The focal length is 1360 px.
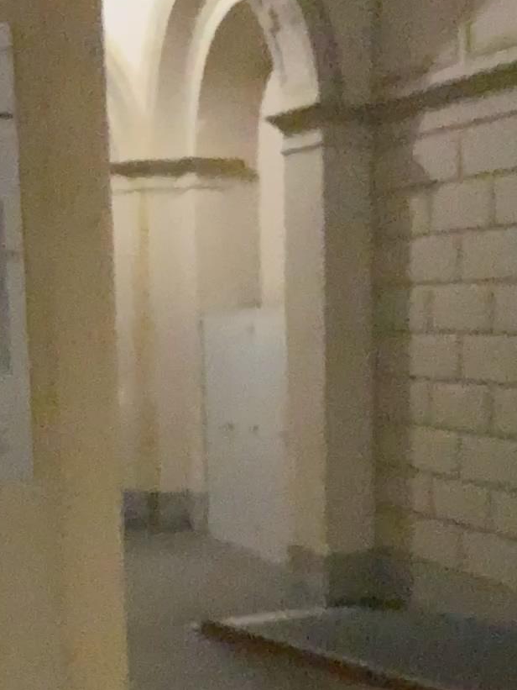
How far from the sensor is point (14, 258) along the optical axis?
9.30 ft

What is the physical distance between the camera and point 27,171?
2914 mm

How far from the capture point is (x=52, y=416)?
296 cm

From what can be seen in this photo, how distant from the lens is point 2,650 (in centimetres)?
282
